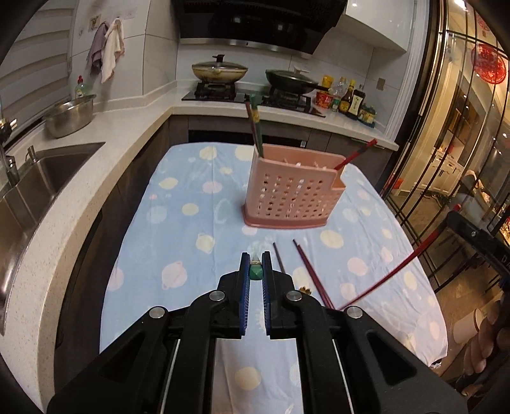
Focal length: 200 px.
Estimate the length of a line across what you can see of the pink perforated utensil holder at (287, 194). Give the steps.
Real span ≈ 15.8 cm
Opposite edges: (290, 228), (300, 148)
Span in pixels = √((300 - 290)² + (228 - 148)²) = 81 px
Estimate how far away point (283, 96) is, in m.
1.025
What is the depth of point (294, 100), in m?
1.028
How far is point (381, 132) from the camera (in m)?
1.097
